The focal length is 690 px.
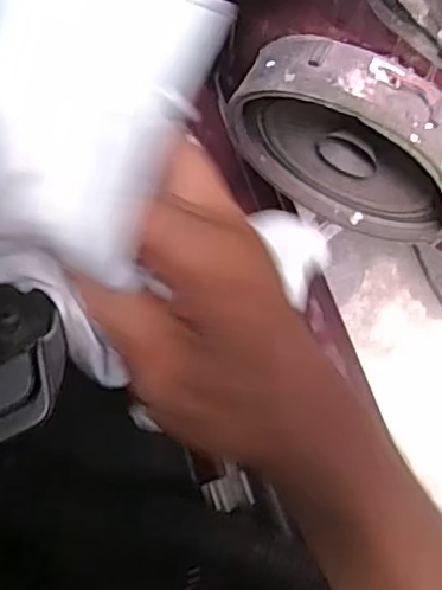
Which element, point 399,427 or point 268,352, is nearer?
point 268,352

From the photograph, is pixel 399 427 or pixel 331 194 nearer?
pixel 331 194

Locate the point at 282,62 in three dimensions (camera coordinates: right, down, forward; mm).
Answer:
(36, -138, 402)

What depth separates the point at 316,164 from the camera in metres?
0.49

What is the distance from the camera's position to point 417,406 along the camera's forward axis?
94.6 cm

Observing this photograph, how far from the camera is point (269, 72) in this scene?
1.322 feet

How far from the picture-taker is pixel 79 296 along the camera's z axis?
0.797ft

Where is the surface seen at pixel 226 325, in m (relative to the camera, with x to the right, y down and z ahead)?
(0.002, 0.010, 0.228)

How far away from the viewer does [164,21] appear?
0.626ft

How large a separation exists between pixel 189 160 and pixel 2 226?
0.07m

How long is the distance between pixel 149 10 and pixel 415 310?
81.6 centimetres

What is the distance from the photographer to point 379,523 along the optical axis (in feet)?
0.83

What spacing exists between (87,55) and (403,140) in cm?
22.4

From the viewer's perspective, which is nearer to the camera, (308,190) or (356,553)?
(356,553)

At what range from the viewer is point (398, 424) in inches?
37.41

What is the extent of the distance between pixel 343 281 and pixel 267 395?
0.74 m

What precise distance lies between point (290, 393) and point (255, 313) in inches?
1.20

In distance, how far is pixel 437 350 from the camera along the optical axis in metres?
0.94

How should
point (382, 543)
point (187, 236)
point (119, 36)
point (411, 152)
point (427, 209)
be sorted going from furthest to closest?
point (427, 209), point (411, 152), point (382, 543), point (187, 236), point (119, 36)

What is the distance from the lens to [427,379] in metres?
0.94

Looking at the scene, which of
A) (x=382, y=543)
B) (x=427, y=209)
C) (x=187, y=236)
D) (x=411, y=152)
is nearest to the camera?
(x=187, y=236)

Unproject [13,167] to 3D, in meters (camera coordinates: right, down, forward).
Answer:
(-0.062, -0.038, 0.207)

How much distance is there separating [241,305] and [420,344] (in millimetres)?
764
